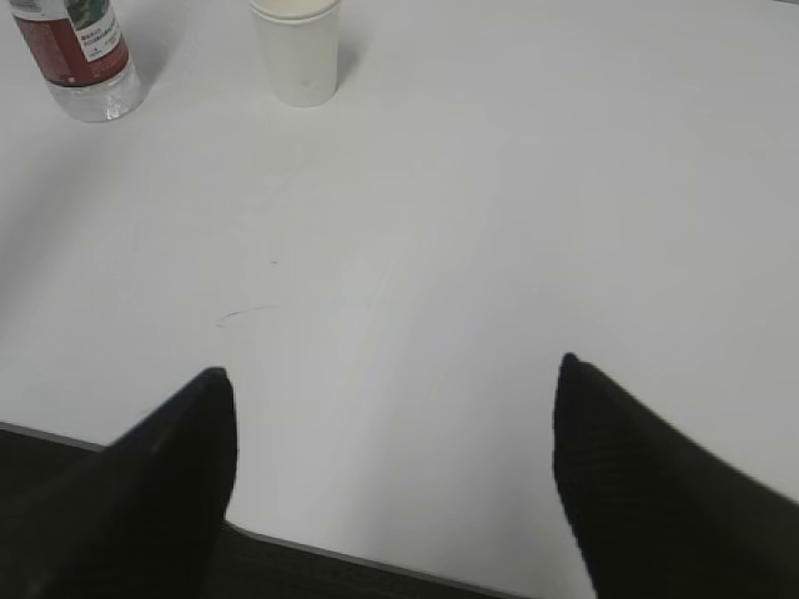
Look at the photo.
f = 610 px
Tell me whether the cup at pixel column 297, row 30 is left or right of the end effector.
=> left
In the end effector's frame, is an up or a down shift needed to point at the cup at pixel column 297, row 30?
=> up
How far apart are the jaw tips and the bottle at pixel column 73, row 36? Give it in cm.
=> 43.1 centimeters
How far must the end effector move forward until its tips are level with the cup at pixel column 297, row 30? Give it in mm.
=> 380 millimeters
